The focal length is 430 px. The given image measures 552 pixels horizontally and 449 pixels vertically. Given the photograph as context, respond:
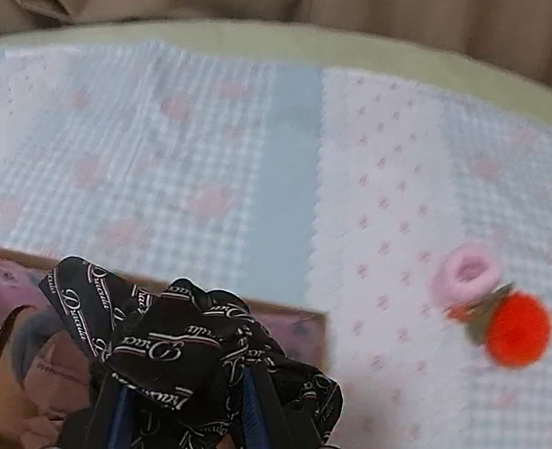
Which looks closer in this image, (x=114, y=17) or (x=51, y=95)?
(x=51, y=95)

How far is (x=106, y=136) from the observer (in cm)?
51.4

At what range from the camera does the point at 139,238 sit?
43.0 cm

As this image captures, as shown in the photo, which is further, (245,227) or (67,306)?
(245,227)

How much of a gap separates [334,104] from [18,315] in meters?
0.464

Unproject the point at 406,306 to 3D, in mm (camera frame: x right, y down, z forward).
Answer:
(132, 78, 406)

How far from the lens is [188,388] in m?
0.108

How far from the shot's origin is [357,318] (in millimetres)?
398

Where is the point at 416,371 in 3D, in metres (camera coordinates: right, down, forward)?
(0.137, 0.132, 0.369)

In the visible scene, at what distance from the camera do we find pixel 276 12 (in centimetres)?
73.1

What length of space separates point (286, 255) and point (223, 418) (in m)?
0.316

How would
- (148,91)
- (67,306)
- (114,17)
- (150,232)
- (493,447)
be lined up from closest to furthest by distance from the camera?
(67,306)
(493,447)
(150,232)
(148,91)
(114,17)

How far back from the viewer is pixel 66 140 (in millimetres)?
510

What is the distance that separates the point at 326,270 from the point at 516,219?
0.265m

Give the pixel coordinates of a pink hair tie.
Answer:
[467, 275]

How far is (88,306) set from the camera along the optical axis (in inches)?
4.84

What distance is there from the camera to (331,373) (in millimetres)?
366

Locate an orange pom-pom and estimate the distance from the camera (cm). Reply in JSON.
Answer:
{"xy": [519, 331], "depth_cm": 34.4}

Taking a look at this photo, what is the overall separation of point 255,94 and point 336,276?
28.1 cm
